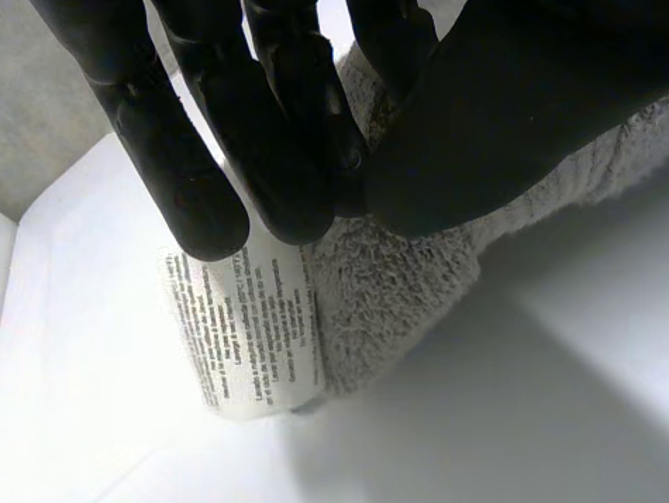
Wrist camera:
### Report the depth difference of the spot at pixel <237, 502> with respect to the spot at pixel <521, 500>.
0.067 m

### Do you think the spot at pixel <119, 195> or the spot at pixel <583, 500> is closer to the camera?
the spot at pixel <583, 500>

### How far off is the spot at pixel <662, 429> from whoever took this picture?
0.176 m

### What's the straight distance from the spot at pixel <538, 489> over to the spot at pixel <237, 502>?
0.137 m

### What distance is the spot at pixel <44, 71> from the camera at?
0.663 m

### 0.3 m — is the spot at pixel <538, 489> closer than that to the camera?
yes

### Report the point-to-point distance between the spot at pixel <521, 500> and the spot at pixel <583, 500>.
0.021 m

